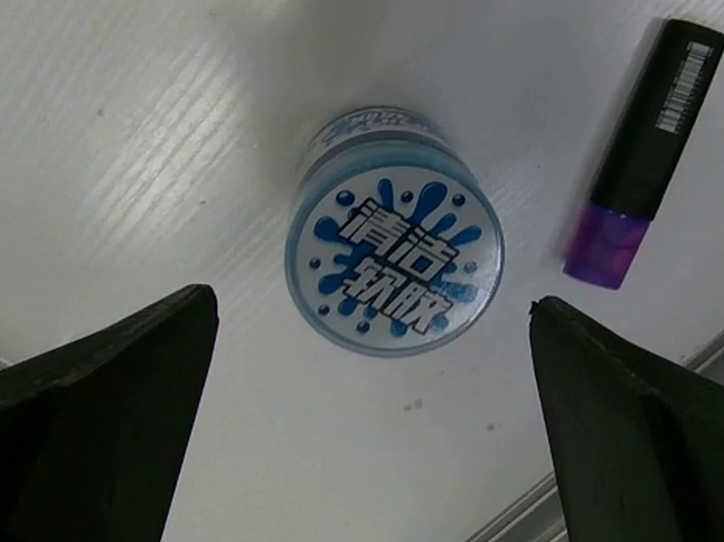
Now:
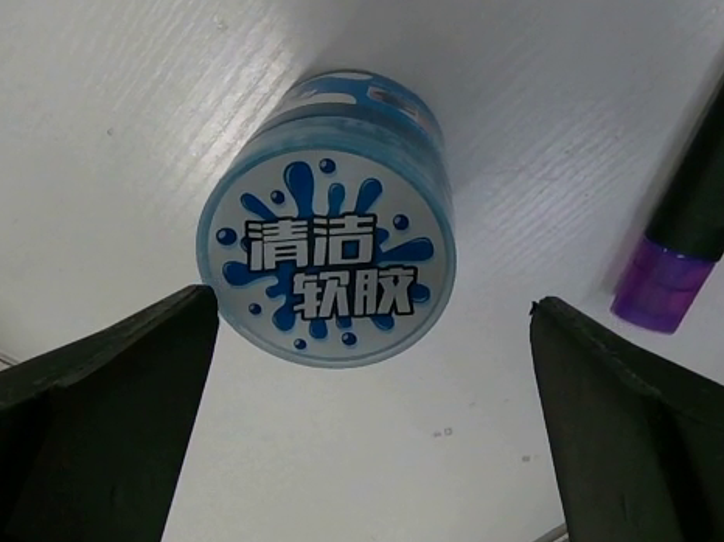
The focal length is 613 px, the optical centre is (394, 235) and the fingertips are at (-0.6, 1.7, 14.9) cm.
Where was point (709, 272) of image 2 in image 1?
[645, 231]
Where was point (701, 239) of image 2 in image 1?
[638, 200]
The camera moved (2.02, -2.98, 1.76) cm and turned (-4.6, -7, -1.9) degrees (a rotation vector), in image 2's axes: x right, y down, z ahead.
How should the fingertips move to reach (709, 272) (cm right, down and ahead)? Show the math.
Same point in image 1: (645, 231)
Lens distortion: small
Corrected for the turn = (645, 231) rotated by (4.6, 7, 1.9) degrees = (739, 190)
Parallax in y = 190 − 272 = -82 px
Pixels from centre = 190 − 235 = -45 px
Depth = (focal length × move down − pixels from centre × move ahead) / parallax = (613 × (-2.98) − (-45) × 1.76) / (-82) = (-1826.74 − (-79.2)) / (-82) = -1747.54 / (-82) = 21.3 cm
Right of the camera = (x − centre x) × depth / focal length = (709 − 394) × 21.3 / 613 = 10.9 cm
Down from the camera = (y − centre y) × depth / focal length = (272 − 235) × 21.3 / 613 = 1.3 cm
Offset = (right, down, depth) − fingertips = (10.9, 1.3, 21.3) − (-0.6, 1.7, 14.9) = (11.5, -0.4, 6.4) cm
Is that point where the fingertips would close? no
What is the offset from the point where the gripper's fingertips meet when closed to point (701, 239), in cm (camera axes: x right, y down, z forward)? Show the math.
Same point in image 1: (638, 200)
Lens distortion: small
Corrected for the turn = (638, 200) rotated by (4.6, 7, 1.9) degrees = (734, 157)
Parallax in y = 157 − 239 = -82 px
Pixels from centre = 157 − 235 = -78 px
Depth = (focal length × move down − pixels from centre × move ahead) / parallax = (613 × (-2.98) − (-78) × 1.76) / (-82) = (-1826.74 − (-137.28)) / (-82) = -1689.46 / (-82) = 20.6 cm
Right of the camera = (x − centre x) × depth / focal length = (701 − 394) × 20.6 / 613 = 10.3 cm
Down from the camera = (y − centre y) × depth / focal length = (239 − 235) × 20.6 / 613 = 0.1 cm
Offset = (right, down, depth) − fingertips = (10.3, 0.1, 20.6) − (-0.6, 1.7, 14.9) = (10.9, -1.6, 5.7) cm
Is that point where the fingertips would close? no
